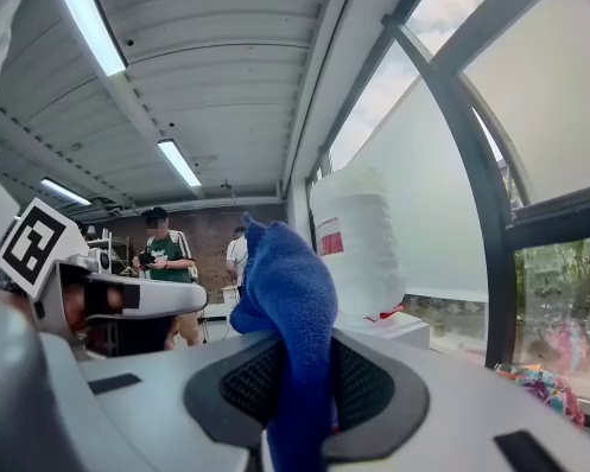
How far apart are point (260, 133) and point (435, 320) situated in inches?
115.36

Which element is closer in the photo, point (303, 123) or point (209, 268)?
point (303, 123)

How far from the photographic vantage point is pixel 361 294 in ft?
1.429

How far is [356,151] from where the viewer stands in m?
1.591

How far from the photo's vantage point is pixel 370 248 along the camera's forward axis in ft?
1.438

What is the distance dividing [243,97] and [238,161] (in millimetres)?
1365

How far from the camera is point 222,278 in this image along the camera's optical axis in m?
3.687

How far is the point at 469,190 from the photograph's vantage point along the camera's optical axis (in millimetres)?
575

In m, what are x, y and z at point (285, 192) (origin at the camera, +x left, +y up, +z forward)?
(0.215, 0.950, 3.898)

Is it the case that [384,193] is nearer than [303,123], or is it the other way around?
[384,193]

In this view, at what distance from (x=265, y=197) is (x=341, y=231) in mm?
3681

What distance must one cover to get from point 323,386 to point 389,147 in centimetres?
140.6

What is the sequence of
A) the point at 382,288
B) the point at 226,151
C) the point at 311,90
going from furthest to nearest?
the point at 226,151
the point at 311,90
the point at 382,288

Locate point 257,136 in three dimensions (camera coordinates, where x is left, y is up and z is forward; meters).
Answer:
(0.571, 1.438, 2.441)

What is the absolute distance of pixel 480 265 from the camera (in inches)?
21.30

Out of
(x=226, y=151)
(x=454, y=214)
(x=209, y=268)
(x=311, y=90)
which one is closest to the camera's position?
(x=454, y=214)

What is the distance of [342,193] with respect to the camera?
0.485m

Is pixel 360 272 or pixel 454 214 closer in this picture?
pixel 360 272

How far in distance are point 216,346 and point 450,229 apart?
1028 millimetres

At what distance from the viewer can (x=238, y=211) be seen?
4017 millimetres

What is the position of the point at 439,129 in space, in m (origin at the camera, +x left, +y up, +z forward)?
(-0.718, 0.555, 0.669)

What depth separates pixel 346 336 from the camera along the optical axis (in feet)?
0.287

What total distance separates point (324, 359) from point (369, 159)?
1594 mm
